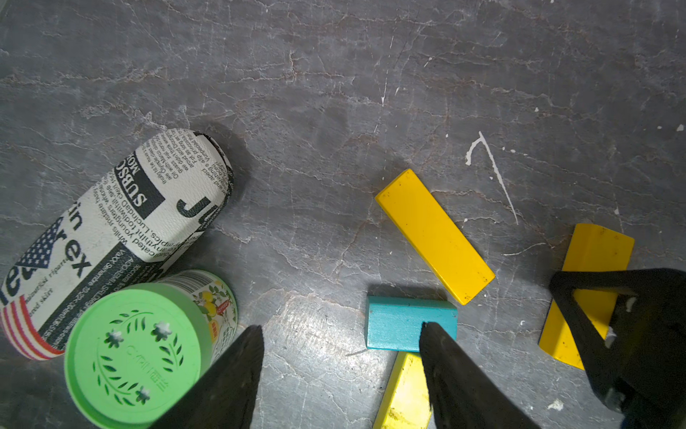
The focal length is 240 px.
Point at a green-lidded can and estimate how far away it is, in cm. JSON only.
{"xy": [148, 338], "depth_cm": 12.3}
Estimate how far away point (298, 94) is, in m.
0.18
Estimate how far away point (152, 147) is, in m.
0.14
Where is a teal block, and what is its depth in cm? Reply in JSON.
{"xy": [396, 316], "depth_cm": 16.2}
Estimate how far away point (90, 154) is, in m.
0.17
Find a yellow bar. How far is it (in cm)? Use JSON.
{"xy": [406, 200], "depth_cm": 16.5}
